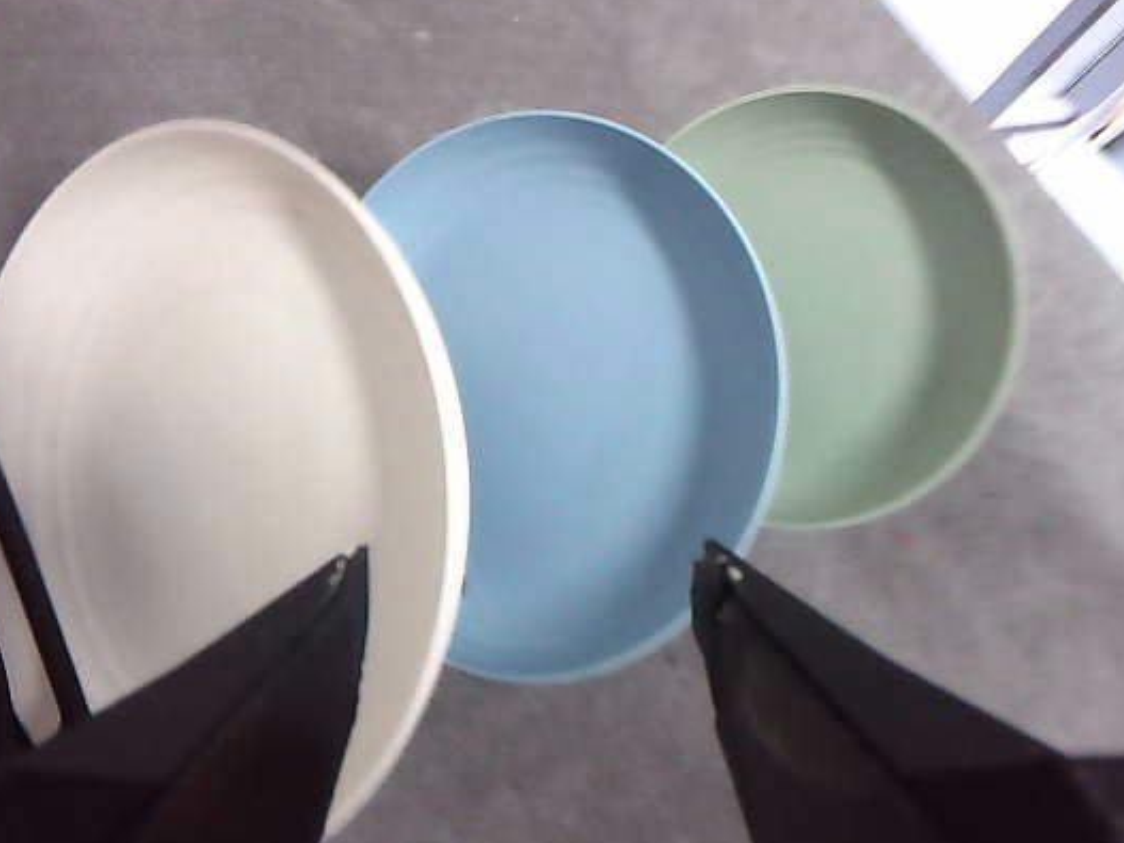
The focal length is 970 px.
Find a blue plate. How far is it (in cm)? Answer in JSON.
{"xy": [596, 289], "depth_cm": 35.4}
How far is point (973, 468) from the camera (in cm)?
60.1
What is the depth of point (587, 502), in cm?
34.9
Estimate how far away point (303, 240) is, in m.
0.269
